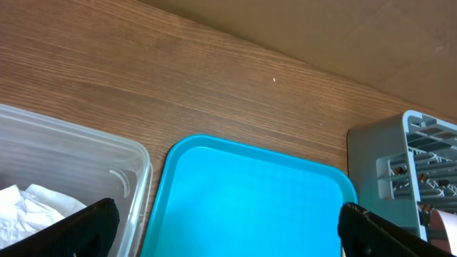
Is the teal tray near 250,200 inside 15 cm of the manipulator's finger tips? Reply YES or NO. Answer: NO.
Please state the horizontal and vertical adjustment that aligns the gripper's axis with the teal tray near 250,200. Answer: Right by 3.1 cm / down by 16.5 cm.
